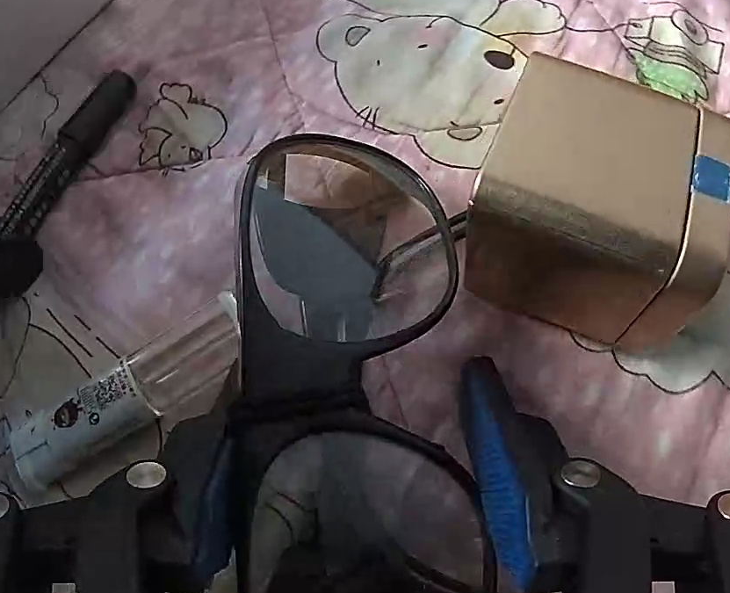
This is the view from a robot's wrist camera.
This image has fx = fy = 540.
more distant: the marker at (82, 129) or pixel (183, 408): the marker at (82, 129)
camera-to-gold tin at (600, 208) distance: 91 mm
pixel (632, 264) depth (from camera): 88 mm
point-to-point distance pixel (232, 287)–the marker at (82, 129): 89 mm
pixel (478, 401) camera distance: 106 mm
